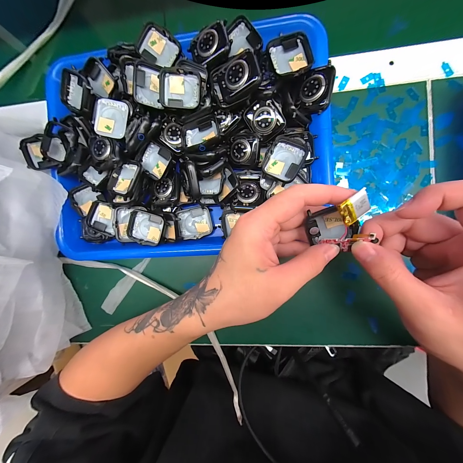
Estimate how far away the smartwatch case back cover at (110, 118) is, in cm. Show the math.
Opposite edges: (116, 100), (108, 137)
Physical size ~ 4.1 cm
Apparent size = sqrt((116 - 108)**2 + (137 - 100)**2) = 38 px
Focal length ~ 200 px
Depth = focal length * physical size / apparent size = 200 * 4.1 / 38 = 21.6 cm
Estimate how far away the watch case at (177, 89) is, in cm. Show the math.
Opposite edges: (159, 89), (200, 89)
Physical size ~ 4.3 cm
Apparent size = 200 - 159 = 41 px
Depth = focal length * physical size / apparent size = 200 * 4.3 / 41 = 21.0 cm
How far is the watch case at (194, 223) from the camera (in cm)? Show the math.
Opposite edges: (177, 222), (212, 223)
Physical size ~ 4.3 cm
Apparent size = sqrt((212 - 177)**2 + (223 - 222)**2) = 35 px
Depth = focal length * physical size / apparent size = 200 * 4.3 / 35 = 24.6 cm
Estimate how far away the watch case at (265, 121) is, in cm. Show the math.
Opposite edges: (254, 103), (277, 134)
Physical size ~ 4.3 cm
Apparent size = sqrt((277 - 254)**2 + (134 - 103)**2) = 39 px
Depth = focal length * physical size / apparent size = 200 * 4.3 / 39 = 22.1 cm
